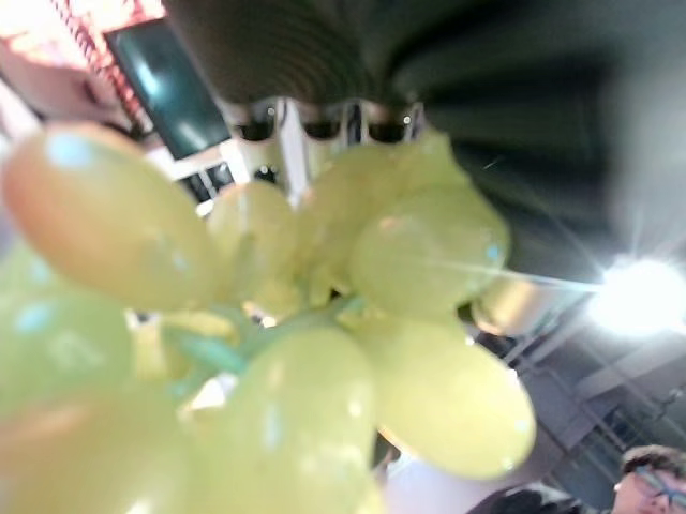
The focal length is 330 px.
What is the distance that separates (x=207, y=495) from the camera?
59 millimetres

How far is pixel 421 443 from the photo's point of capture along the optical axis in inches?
2.96

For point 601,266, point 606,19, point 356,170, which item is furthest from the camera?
point 356,170

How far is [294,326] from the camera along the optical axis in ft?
0.250

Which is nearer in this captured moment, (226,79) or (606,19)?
(606,19)

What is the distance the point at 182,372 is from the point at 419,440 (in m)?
0.052

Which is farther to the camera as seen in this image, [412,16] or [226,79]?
[226,79]

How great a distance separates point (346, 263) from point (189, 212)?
35mm

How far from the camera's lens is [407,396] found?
0.246ft

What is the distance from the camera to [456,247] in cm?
6.5

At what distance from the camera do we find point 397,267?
0.070 metres

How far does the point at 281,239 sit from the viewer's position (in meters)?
0.082

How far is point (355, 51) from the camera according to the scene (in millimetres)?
60

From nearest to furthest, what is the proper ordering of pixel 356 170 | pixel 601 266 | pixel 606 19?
pixel 606 19, pixel 601 266, pixel 356 170

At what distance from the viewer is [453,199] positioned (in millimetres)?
66

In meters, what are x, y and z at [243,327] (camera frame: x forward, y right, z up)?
(0.074, -0.023, -0.011)

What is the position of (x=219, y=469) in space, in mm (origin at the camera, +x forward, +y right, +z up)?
(60, -23, -34)

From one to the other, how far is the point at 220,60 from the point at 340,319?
6.1 cm

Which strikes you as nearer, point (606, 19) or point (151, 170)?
point (606, 19)

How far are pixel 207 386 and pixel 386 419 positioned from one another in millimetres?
39

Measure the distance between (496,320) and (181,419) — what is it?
70mm

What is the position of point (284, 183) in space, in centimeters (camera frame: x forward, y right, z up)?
(10.8, -2.1, 3.0)
